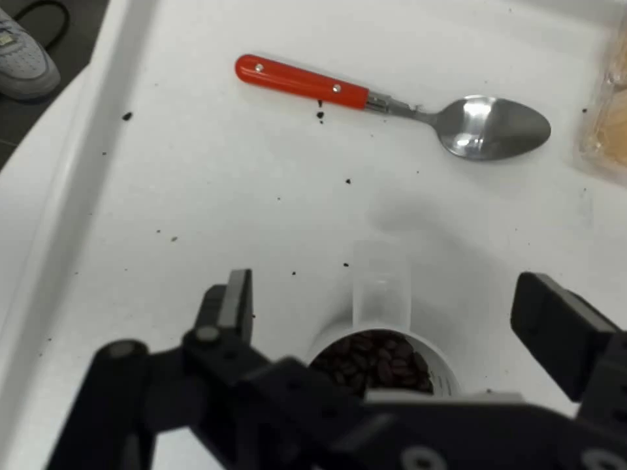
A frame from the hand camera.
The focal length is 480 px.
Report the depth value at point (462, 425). 3.6 inches
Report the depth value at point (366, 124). 12.4 inches
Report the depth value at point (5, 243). 12.3 inches
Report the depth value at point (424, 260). 12.5 inches
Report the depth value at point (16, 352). 11.6 inches
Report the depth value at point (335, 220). 12.4 inches
